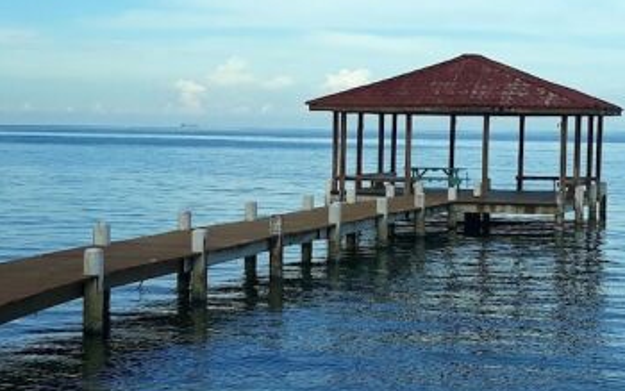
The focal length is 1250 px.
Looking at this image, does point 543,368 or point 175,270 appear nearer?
point 543,368

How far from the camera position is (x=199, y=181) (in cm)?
6937

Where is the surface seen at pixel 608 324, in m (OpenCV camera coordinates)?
(4.94, 2.15, 21.03)

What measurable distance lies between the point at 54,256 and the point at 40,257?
0.35 meters

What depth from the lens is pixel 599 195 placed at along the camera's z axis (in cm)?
3751

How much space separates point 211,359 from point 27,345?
2.83 meters

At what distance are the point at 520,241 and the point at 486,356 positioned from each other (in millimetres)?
17017

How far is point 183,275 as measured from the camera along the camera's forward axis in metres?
22.2

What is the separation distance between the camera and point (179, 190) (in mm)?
60280

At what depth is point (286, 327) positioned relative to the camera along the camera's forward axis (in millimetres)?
20039

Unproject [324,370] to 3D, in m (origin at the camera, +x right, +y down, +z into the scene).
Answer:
(0.15, 2.29, 16.40)

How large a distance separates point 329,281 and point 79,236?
11.9m

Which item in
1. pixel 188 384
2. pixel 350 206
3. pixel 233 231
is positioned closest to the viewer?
pixel 188 384

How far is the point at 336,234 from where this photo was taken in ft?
91.8

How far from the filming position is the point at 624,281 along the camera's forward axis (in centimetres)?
2669

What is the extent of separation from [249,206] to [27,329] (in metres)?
8.78

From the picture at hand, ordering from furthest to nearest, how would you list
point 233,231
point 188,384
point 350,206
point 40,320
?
point 350,206, point 233,231, point 40,320, point 188,384

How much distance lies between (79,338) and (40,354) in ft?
4.44

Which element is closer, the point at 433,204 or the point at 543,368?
the point at 543,368

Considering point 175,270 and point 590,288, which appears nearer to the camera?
point 175,270

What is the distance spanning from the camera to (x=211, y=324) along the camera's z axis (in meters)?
20.2

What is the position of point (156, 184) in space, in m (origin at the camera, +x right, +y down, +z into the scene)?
(-8.22, -0.56, 65.45)

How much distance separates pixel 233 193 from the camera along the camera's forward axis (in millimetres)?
56913
